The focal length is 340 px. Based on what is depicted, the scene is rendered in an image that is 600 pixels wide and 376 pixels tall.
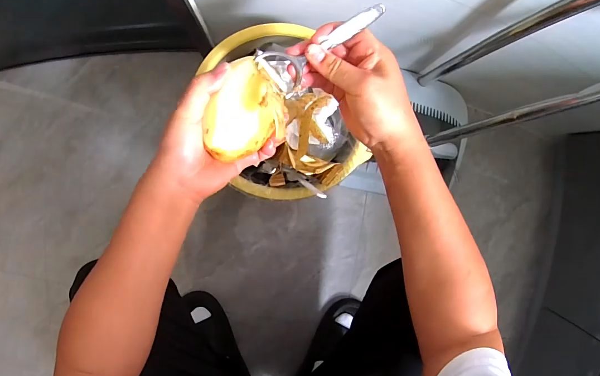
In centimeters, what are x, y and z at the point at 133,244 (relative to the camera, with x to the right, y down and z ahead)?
(-15.9, 5.1, 29.7)

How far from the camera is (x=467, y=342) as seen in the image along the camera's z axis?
0.984 feet

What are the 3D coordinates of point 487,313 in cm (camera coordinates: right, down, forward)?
(20.6, 11.7, 30.8)

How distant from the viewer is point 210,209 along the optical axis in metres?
0.739

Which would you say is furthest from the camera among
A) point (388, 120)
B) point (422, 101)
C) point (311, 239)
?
point (311, 239)

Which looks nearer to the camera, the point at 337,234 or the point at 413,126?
the point at 413,126

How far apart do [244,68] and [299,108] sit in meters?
0.166

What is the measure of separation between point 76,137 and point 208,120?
0.602 meters

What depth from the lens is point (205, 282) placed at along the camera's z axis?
73.6 cm

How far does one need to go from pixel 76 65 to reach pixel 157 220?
67.4 cm

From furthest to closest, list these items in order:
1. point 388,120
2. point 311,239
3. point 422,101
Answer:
point 311,239, point 422,101, point 388,120

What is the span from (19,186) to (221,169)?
0.715 metres

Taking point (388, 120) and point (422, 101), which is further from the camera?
point (422, 101)

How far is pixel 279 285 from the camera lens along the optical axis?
0.753m

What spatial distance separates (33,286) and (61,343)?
661mm

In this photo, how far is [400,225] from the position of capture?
35.8cm

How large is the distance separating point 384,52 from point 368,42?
18 mm

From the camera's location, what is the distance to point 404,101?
1.057 ft

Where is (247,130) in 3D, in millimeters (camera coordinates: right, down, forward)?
(-48, -55, 320)

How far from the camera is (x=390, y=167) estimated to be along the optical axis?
0.351 meters

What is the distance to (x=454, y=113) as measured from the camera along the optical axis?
2.225 ft

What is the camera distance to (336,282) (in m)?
0.773
